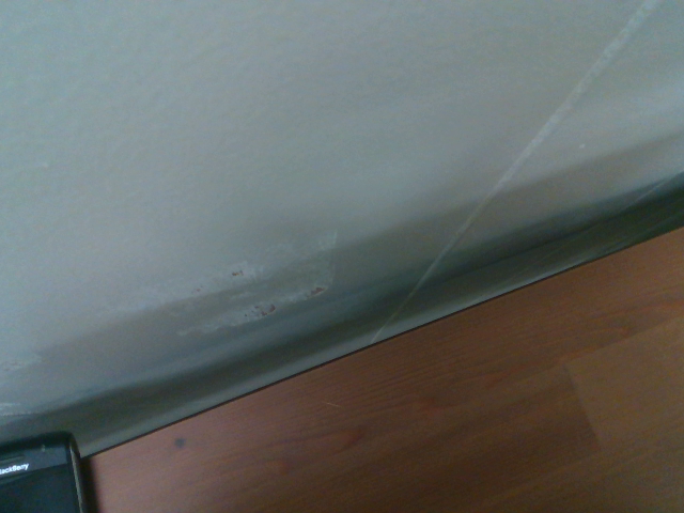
Estimate how far from the lens the surface at [609, 371] is.
(a) 0.545 m
(b) 0.336 m
(b)
What depth would a depth sensor at the camera report for the surface at [495, 329]?
(a) 0.338 m
(b) 0.058 m
(c) 0.188 m
(d) 0.104 m
(a)
how far away is the surface at [316, 392] from the camera in this shot
(a) 0.670 m
(b) 0.326 m
(b)
How far away from the viewer does the surface at [510, 322] sit?
(a) 0.339 m
(b) 0.515 m
(a)
Determine the distance from the surface at [495, 329] to the surface at [571, 490].
(a) 0.017 m
(b) 0.029 m
(c) 0.085 m
(d) 0.050 m
(c)
Tell me how far into the scene the surface at [495, 367] sits, measured from the camera.
(a) 0.944 m
(b) 0.667 m
(c) 0.333 m
(d) 0.471 m
(c)
